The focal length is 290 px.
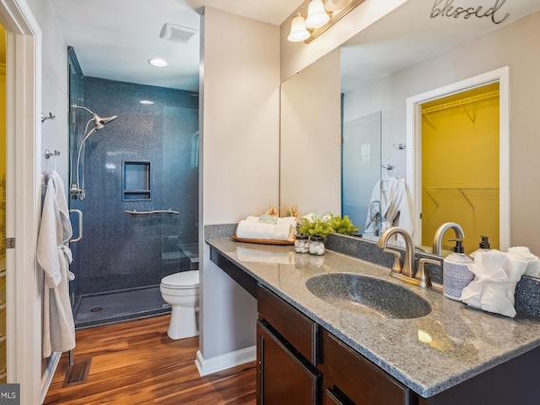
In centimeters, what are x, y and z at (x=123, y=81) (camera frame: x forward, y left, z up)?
(320, 163, 135)

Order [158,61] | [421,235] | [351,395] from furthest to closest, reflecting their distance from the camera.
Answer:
[158,61] → [421,235] → [351,395]

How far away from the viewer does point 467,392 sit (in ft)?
2.19

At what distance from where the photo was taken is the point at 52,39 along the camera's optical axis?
190 centimetres

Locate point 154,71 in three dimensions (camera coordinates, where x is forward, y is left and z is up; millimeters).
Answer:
(2969, 1192, 1344)

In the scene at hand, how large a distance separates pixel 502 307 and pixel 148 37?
2690 millimetres

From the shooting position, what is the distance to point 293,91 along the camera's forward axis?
6.95ft

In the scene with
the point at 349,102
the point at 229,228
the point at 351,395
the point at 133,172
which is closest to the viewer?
the point at 351,395

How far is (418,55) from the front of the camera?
131cm

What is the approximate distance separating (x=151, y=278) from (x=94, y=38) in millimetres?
2460

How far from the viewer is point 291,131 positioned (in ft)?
7.04

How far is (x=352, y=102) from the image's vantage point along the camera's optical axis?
167 centimetres

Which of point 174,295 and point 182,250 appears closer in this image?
point 174,295

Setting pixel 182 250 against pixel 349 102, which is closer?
pixel 349 102

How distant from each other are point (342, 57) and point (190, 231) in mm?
2541

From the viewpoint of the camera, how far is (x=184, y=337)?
239 cm

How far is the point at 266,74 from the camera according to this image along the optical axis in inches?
85.8

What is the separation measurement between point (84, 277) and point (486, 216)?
11.5ft

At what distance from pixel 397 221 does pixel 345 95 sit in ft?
2.55

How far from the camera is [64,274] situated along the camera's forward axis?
1.72 m

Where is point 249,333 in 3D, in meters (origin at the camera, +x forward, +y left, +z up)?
(2.09, 0.15, -0.93)

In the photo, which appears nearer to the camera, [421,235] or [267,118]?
[421,235]

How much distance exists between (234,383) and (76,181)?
8.00 ft
